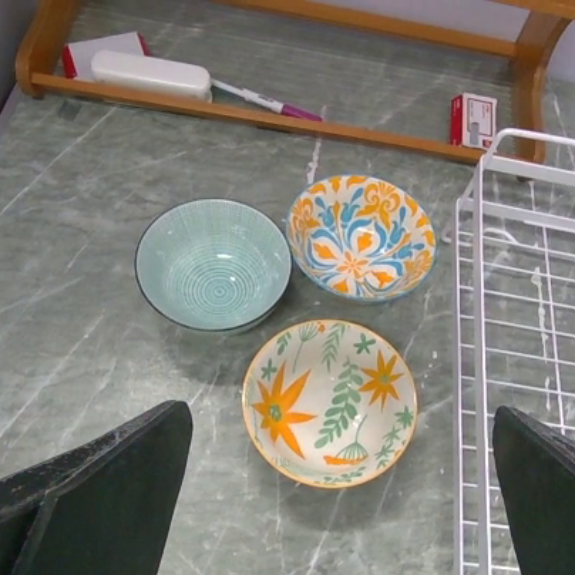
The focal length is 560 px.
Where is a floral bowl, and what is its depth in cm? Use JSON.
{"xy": [360, 235], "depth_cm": 49.2}
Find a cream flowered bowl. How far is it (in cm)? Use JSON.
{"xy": [328, 397], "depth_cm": 42.8}
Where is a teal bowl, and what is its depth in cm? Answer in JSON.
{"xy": [211, 259], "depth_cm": 43.5}
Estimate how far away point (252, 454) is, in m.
0.411
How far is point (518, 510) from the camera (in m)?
0.125
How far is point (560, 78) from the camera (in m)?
0.646
